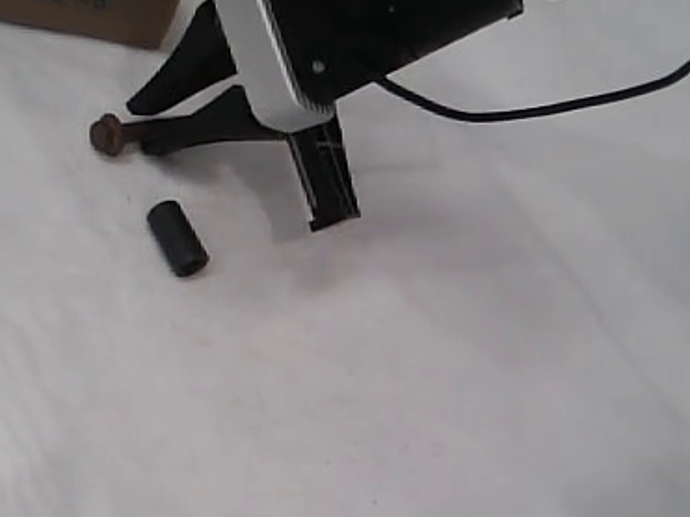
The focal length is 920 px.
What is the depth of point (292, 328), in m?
0.453
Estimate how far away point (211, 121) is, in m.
0.425
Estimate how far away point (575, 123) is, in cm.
62.7
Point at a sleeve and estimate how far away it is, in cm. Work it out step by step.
Position in the image: (179, 238)
Edge pixels: (158, 205), (195, 272)
Apparent size = √((195 - 158)² + (272 - 205)²) = 77 px
Actual size ≈ 3.7 cm
Depth = focal length × actual size / apparent size = 920 × 3.7 / 77 = 44.2 cm
